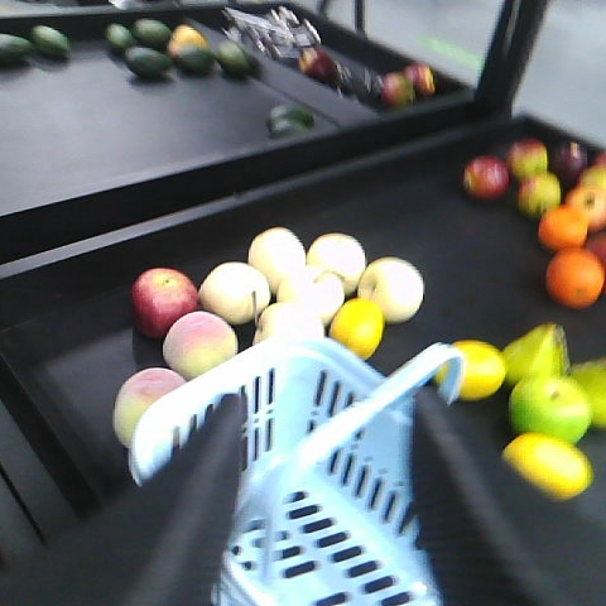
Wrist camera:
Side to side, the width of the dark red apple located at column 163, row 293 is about 81 millimetres.
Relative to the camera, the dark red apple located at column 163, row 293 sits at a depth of 727 millimetres.
